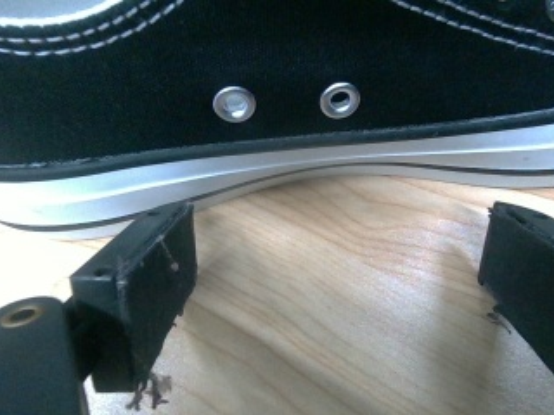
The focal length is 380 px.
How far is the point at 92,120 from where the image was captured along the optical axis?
0.095m

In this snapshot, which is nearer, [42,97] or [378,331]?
[42,97]

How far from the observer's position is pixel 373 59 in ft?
0.272

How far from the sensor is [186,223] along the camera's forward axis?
0.306 feet

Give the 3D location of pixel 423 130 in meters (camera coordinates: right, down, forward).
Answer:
(0.040, -0.021, 0.099)

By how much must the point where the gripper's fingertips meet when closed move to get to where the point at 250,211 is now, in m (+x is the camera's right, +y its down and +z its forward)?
(-0.026, -0.007, 0.032)

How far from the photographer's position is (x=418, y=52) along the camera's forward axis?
0.270ft

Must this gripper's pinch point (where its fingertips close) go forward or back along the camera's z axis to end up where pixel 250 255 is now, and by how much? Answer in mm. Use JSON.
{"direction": "forward", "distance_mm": 26}

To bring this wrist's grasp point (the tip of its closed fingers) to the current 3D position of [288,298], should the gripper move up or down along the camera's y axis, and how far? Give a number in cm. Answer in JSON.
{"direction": "down", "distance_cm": 2.3}

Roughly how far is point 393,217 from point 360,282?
0.028 m

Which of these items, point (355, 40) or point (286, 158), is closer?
point (355, 40)

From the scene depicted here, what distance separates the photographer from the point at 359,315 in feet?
0.419

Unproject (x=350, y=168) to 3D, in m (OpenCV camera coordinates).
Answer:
(0.027, -0.014, 0.134)

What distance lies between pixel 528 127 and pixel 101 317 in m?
0.115

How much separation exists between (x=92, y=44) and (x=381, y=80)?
64mm

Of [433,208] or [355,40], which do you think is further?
[433,208]

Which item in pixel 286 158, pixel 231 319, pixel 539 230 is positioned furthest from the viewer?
pixel 231 319

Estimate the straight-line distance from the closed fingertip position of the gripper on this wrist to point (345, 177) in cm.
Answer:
4.0

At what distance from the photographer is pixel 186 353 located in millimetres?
127

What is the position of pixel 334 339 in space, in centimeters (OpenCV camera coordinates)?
(2.0, 4.5, 12.6)

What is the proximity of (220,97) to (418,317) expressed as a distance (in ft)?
0.315

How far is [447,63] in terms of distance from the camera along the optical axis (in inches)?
3.34

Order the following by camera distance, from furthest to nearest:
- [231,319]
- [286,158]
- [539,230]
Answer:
[231,319] > [286,158] > [539,230]

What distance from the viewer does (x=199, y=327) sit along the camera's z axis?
13.0cm

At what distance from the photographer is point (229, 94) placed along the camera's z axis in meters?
0.088

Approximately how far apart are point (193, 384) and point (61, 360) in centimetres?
8.0

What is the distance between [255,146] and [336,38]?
34mm
